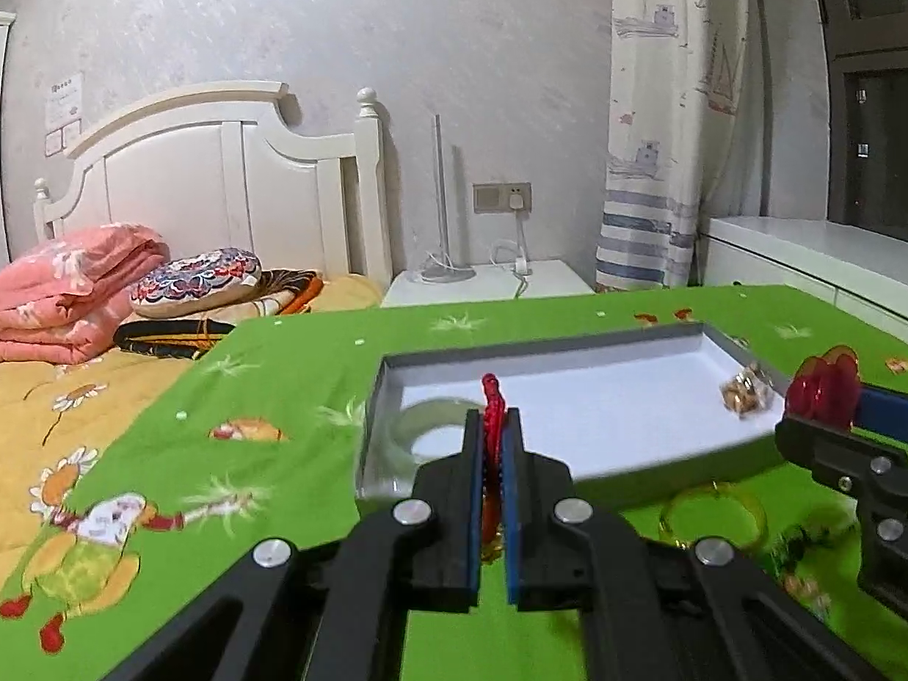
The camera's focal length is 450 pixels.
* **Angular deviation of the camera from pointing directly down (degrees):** 67
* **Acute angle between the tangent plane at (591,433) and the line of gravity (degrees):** 89
